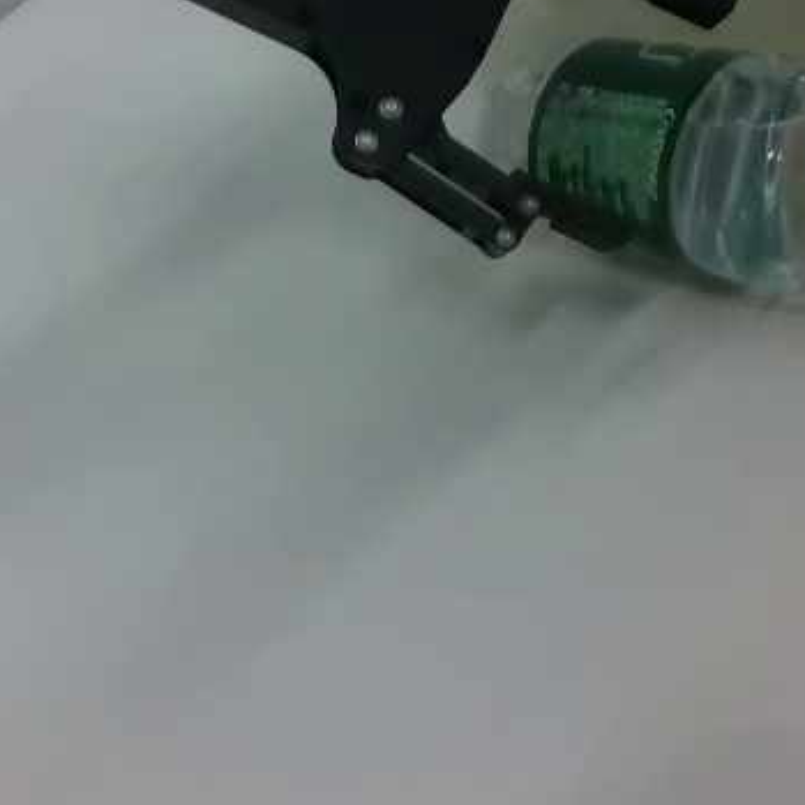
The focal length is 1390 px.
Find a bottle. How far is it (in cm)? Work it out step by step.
Position in the image: (783, 176)
Edges: (763, 294), (787, 58)
Size in pixels = √((787 - 763)² + (294 - 58)²) = 237 px
Physical size ≈ 6.1 cm
Distance from the camera = focal length × physical size / size in pixels = 1390 × 6.1 / 237 = 35.8 cm
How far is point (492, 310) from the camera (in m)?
0.433
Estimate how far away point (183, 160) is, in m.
0.615
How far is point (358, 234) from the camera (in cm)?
50.2
